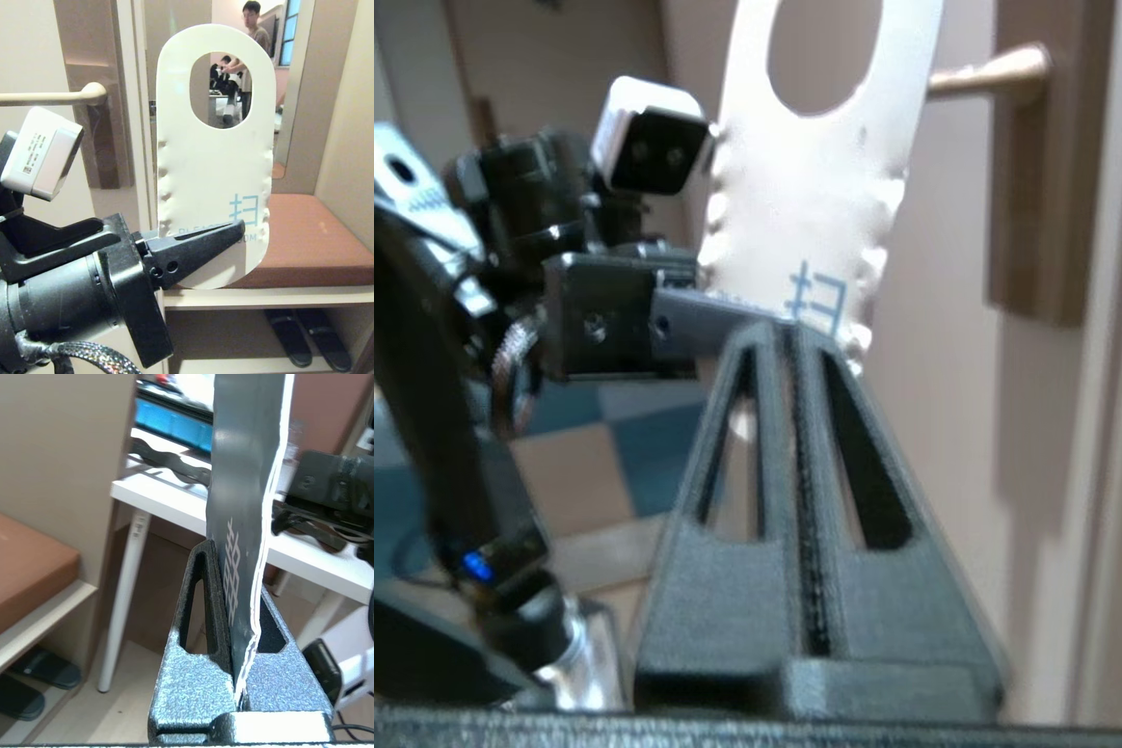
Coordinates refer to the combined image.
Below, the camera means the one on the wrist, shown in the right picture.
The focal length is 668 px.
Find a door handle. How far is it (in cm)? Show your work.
Position in the image: (985, 73)
Edges: (940, 99), (1051, 67)
Size in the image = sqrt((1051 - 940)**2 + (99 - 67)**2) = 116 px
Physical size ~ 6.3 cm
Depth = focal length * physical size / size in the image = 668 * 6.3 / 116 = 36.3 cm
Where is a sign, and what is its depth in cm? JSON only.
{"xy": [814, 208], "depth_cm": 20.8}
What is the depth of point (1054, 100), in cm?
37.9
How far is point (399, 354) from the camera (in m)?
0.480
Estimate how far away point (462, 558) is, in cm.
53.3
